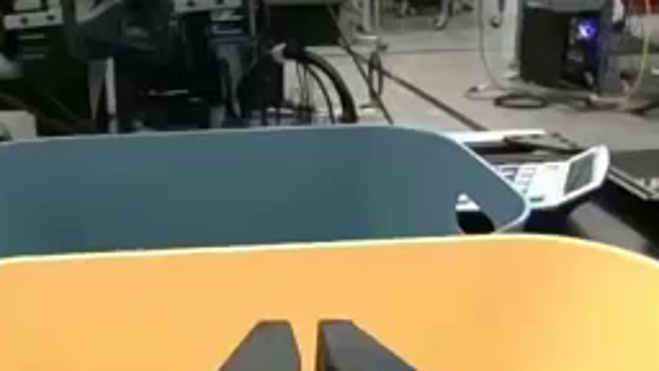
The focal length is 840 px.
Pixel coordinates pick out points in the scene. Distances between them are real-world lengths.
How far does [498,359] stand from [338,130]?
0.206m

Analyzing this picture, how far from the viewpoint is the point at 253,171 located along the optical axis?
1.661 feet

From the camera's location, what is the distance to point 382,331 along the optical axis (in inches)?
13.26

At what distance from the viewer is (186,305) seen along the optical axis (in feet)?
1.057

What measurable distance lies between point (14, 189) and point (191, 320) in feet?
0.645

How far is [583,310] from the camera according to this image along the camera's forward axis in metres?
0.330

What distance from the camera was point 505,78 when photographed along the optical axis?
13.424 ft

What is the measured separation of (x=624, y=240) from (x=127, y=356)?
0.444m

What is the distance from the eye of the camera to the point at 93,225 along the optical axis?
1.599 feet

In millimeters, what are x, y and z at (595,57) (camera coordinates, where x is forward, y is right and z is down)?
(3792, 1121, -542)

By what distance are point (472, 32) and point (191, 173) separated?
4046mm

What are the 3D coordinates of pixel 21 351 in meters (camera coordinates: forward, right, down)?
(0.310, -0.120, 0.065)

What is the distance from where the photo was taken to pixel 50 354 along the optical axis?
0.314 metres

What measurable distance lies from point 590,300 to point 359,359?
254 mm

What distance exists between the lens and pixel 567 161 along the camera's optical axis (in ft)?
2.575

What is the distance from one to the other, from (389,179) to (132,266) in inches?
8.95

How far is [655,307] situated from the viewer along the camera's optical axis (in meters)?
0.306

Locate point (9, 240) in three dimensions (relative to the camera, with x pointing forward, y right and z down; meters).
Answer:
(0.464, -0.187, 0.032)
